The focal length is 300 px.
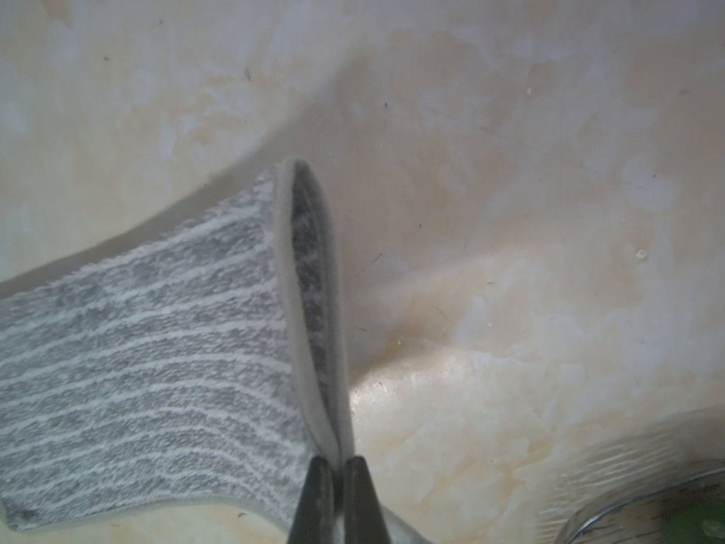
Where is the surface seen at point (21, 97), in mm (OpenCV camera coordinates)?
(-147, -70, 127)

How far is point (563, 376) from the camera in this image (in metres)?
0.152

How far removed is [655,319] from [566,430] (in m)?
0.065

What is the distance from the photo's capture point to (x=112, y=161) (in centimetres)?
13.2

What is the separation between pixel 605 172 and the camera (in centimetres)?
13.1

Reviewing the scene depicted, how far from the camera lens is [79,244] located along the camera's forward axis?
0.139m

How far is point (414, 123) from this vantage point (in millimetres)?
128

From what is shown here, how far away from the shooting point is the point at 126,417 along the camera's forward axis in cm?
14.8

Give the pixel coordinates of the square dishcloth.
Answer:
(131, 377)

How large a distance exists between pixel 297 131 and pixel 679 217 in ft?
0.537

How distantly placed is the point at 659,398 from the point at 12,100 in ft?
1.060

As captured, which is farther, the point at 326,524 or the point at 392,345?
the point at 392,345

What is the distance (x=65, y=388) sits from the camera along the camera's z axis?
14.4 cm

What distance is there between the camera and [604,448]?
160mm

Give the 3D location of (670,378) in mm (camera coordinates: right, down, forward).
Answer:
(147, 48, 151)

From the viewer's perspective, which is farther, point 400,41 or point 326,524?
point 400,41

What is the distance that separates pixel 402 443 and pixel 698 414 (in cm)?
14.5

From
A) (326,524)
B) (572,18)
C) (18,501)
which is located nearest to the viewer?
(326,524)
